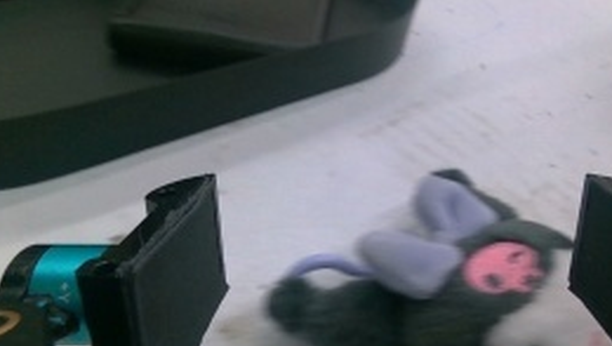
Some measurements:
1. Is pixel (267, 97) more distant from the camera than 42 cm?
no
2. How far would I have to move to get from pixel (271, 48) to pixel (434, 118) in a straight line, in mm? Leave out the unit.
87
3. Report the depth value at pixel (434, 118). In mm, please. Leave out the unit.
256
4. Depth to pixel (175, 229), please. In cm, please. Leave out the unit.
8.3
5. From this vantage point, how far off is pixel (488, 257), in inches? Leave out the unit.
5.2
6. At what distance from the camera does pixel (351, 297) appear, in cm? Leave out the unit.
14.2
